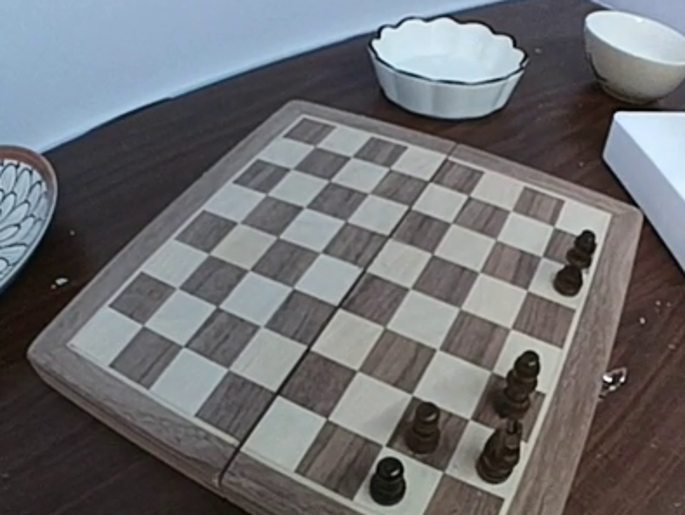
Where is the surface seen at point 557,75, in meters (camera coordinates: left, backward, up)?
(-0.217, -0.556, 0.190)

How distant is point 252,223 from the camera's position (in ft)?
1.191

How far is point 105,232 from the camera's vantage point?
401 mm

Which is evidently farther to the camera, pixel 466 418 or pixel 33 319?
pixel 33 319

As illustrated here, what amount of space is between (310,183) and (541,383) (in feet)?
0.655

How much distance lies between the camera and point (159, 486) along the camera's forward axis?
268 mm

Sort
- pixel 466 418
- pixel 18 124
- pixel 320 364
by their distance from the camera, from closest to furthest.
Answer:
1. pixel 466 418
2. pixel 320 364
3. pixel 18 124

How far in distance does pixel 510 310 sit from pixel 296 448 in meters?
0.137

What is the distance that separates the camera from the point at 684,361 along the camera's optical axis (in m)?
0.309

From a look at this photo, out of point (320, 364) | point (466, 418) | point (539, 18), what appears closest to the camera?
point (466, 418)

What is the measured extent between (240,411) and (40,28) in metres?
0.390

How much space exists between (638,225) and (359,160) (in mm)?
197

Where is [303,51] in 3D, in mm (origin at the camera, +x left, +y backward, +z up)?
(45, -621, 227)

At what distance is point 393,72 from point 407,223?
17.3 cm

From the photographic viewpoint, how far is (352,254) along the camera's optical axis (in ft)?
1.119

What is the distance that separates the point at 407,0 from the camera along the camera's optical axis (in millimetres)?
658

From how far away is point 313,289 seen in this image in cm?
32.3

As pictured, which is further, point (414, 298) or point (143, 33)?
point (143, 33)

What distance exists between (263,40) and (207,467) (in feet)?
1.526

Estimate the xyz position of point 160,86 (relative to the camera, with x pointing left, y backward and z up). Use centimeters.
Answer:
(18.1, -54.8, 17.0)

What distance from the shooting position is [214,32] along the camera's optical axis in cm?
54.7

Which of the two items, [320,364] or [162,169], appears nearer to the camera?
[320,364]

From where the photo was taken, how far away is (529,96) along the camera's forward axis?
0.521 metres
